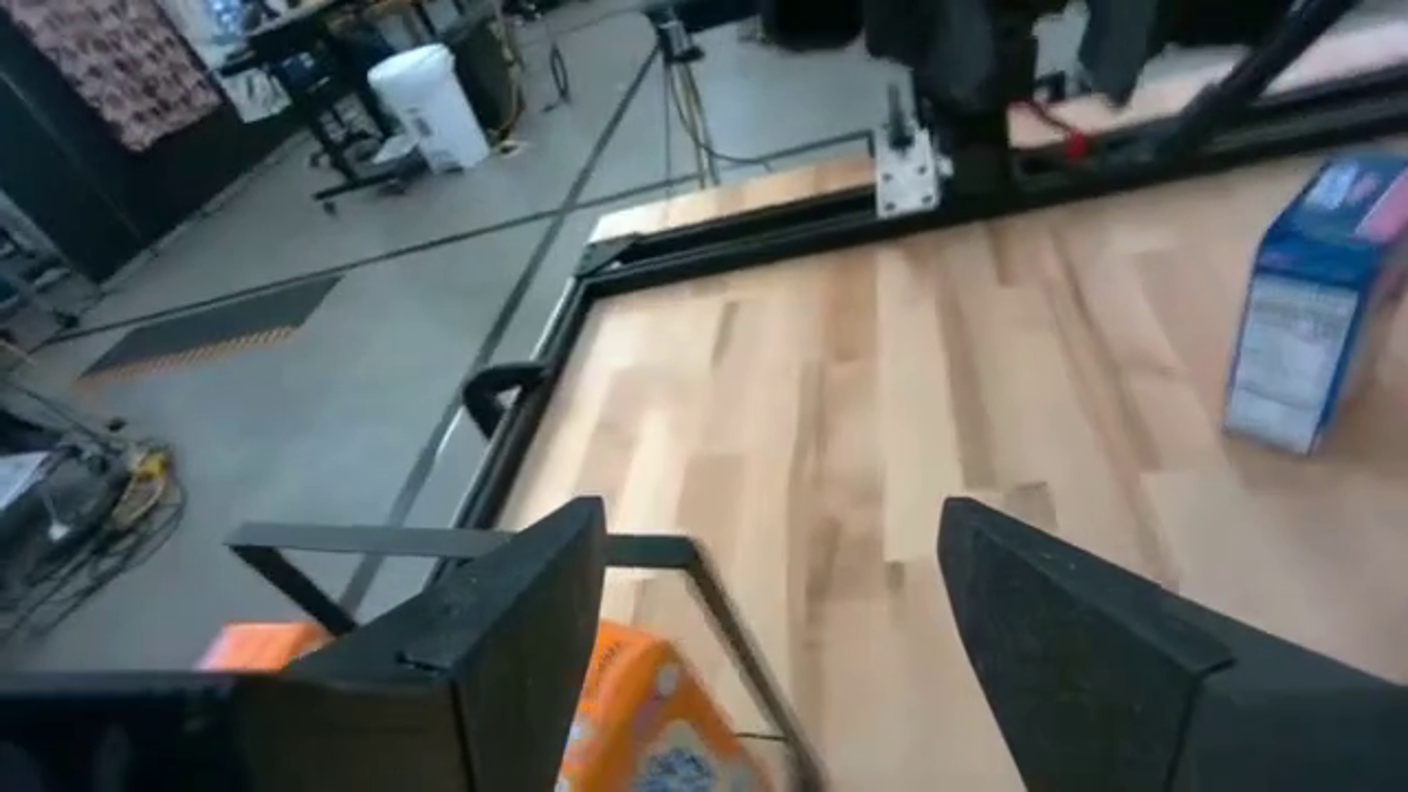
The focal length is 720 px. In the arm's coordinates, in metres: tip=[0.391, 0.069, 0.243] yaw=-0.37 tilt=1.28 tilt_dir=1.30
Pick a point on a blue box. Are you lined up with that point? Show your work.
Blue box: pixel (1332, 254)
Going straight down, the gripper lands: below the picture
Error right in the picture ~ 0.215 m
Error up in the picture ~ 0.189 m
Picture right, in the arm's axes = (cos(yaw), sin(yaw)) = (cos(-0.37), sin(-0.37)) = (0.932, -0.362)
Picture up, in the arm's axes = (-sin(yaw), cos(yaw)) = (0.362, 0.932)
Move = error right * picture right + error up * picture up = 0.215 * (0.932, -0.362) + 0.189 * (0.362, 0.932) = (0.269, 0.098) m
Target = tip + move = (0.391, 0.069) + (0.269, 0.098) = (0.660, 0.167) m
Distance to move = sqrt(0.269**2 + 0.098**2) = 0.286 m
Lined up (within 0.02 m)? 0.286 >= 0.02, so no
